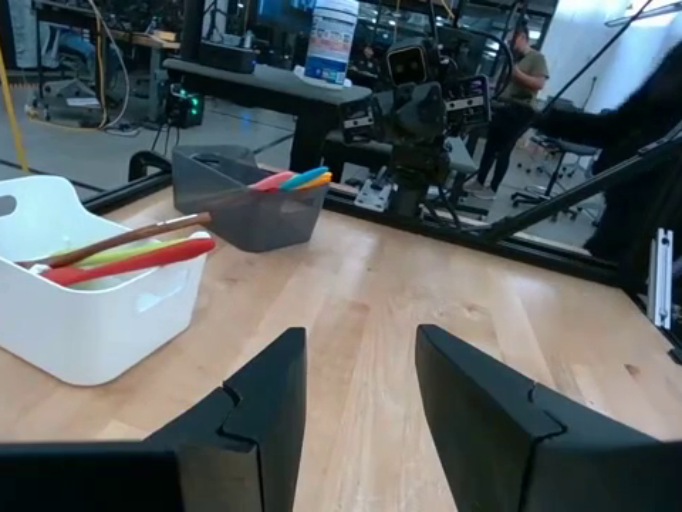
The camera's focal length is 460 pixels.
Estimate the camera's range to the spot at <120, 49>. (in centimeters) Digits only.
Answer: 419
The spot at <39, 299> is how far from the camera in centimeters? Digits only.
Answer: 27
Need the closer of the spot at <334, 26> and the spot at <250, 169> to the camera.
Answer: spot at <250, 169>
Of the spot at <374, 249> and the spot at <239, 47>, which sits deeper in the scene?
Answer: spot at <239, 47>
